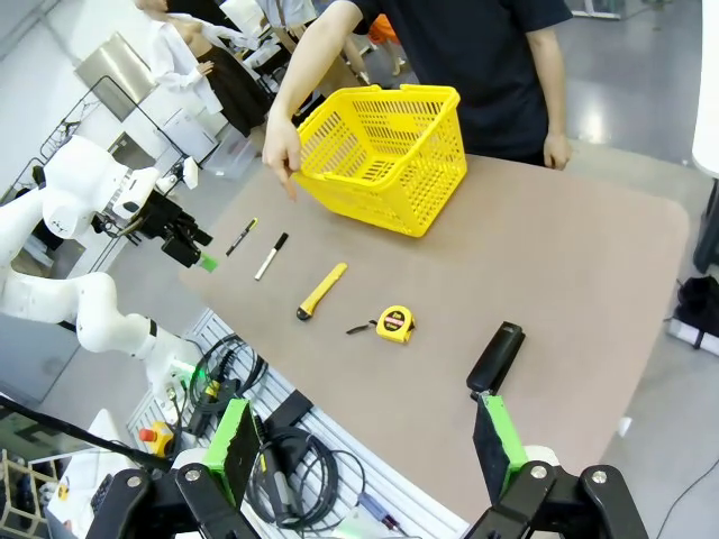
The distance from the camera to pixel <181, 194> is 397 centimetres.
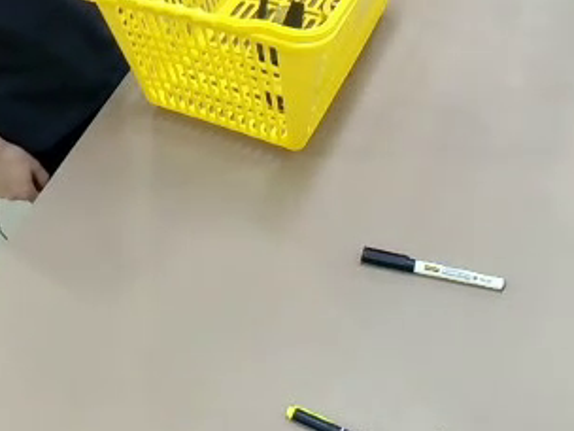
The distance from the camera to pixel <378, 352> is 58 centimetres.
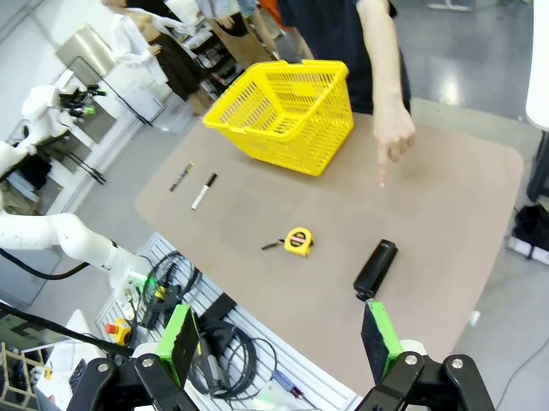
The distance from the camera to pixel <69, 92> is 88 centimetres.
